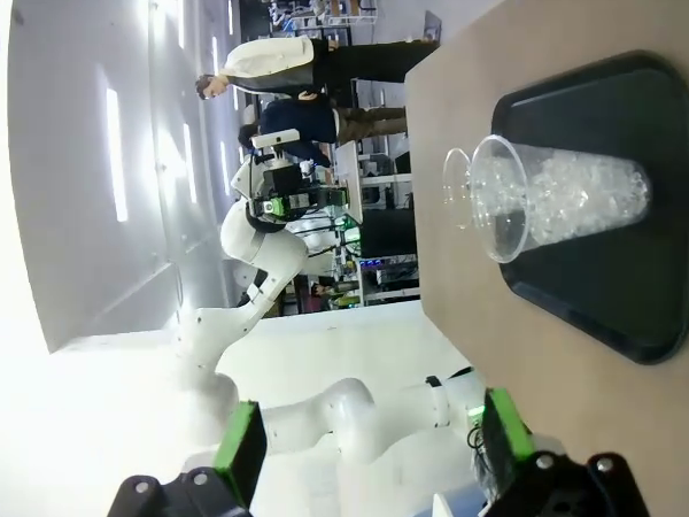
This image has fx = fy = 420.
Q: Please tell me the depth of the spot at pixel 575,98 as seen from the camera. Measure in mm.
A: 389 mm, roughly.
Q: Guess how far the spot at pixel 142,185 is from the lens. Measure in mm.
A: Somewhere near 3224 mm.
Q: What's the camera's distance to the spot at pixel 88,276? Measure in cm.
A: About 227 cm.
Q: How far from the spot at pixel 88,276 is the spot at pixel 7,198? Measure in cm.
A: ~92 cm
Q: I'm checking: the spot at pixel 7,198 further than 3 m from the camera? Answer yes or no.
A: no
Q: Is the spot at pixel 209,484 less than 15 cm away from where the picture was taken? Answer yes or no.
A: yes
